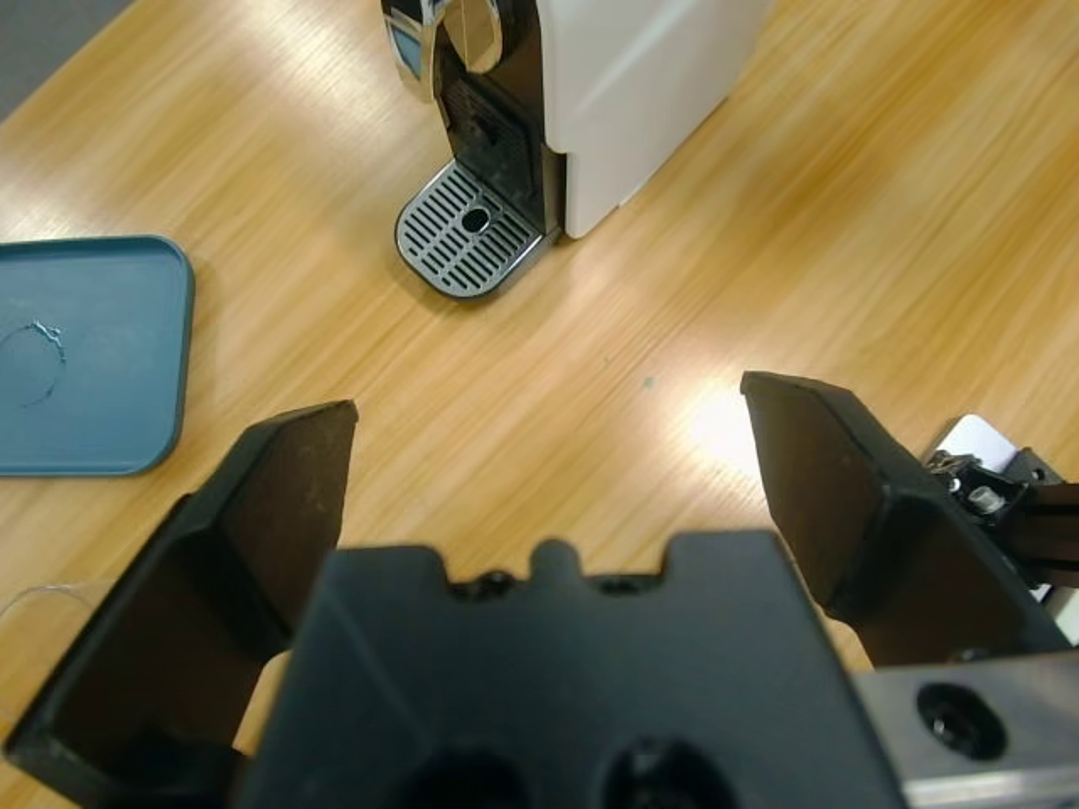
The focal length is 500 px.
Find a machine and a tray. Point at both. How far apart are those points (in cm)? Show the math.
Machine: pixel (574, 86), depth ≈ 21.6 cm
Tray: pixel (86, 354), depth ≈ 34.8 cm
Gap across the image ≈ 35.0 cm
Depth gap = 34.8 − 21.6 = 13.2 cm
Total distance = √(gap across the image² + depth gap²) = √(35.0² + 13.2²) = 37.4 cm
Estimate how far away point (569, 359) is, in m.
0.347
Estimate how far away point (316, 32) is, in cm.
38.4
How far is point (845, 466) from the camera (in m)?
0.085
